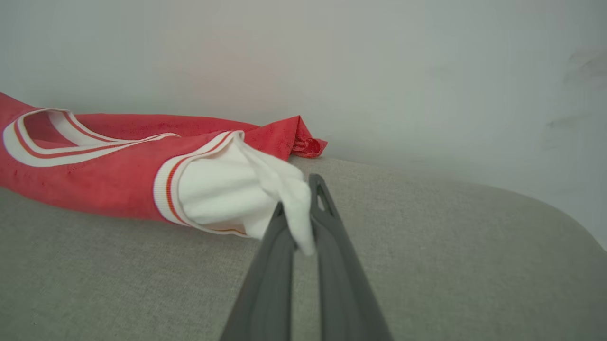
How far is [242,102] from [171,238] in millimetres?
292

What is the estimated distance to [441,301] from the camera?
19.2cm

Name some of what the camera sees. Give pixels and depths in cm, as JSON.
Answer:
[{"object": "plain pale wall", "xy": [427, 71], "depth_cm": 34.7}]

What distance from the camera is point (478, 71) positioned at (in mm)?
333

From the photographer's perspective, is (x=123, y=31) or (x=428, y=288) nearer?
(x=428, y=288)

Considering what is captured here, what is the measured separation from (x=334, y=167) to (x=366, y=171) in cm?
4.4

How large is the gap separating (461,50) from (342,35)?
0.170m

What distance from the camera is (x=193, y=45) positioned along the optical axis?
380 millimetres

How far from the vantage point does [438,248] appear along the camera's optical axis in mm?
230

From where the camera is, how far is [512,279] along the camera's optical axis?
0.696ft

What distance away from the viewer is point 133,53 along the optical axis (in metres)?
0.408

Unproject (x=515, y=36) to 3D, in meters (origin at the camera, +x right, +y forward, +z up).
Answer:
(0.286, 0.295, 0.177)

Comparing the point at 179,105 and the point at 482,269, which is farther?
the point at 179,105

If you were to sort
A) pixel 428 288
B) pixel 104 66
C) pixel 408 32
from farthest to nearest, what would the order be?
pixel 104 66
pixel 408 32
pixel 428 288

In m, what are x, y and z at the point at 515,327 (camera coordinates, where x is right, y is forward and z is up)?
(0.178, 0.181, -0.135)

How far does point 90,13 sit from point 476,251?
660 millimetres

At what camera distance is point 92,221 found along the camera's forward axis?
22.3cm

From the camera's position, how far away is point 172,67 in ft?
1.355
